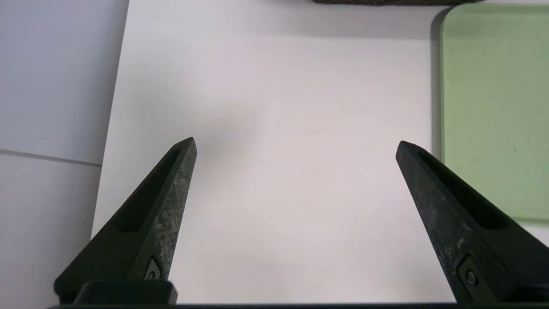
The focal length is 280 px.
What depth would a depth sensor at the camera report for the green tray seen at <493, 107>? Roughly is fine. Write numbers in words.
thirty-three centimetres

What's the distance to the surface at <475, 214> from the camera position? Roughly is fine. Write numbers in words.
eight centimetres

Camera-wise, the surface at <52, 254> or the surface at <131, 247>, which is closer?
the surface at <131, 247>

